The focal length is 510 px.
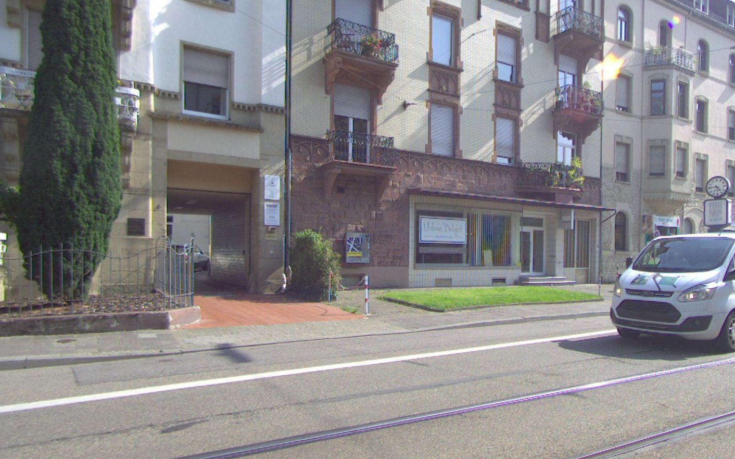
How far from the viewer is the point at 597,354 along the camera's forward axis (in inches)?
296

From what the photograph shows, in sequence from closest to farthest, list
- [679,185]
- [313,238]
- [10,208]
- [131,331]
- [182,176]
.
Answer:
[131,331], [10,208], [313,238], [182,176], [679,185]

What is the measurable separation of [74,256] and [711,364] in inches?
415

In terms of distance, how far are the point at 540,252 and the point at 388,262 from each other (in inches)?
352

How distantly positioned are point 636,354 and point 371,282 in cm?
1201

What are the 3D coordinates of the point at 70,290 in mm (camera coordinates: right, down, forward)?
(-5556, 1107, 9954)

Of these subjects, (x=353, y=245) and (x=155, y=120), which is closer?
(x=155, y=120)

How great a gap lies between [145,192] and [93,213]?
5.43 metres

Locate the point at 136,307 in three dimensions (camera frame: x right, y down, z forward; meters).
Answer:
(-4.29, 1.42, 9.83)

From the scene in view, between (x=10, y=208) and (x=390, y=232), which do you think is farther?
(x=390, y=232)

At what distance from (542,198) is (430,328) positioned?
13.9 m

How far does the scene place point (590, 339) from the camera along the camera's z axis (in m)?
8.83

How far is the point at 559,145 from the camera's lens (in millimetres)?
24386

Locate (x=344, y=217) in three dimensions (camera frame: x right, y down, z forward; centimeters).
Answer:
(-78, -40, 1837)

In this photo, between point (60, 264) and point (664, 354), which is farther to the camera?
point (60, 264)

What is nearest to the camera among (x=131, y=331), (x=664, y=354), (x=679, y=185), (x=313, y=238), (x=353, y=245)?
(x=664, y=354)

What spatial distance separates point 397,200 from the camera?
19.5 meters

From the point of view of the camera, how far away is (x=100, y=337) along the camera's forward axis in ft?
28.4

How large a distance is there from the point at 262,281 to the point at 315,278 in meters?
2.76

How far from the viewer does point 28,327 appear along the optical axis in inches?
345

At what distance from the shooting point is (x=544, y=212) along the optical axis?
24096 millimetres

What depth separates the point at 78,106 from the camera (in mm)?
9712

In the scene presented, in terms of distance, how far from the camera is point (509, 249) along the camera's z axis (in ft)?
74.6
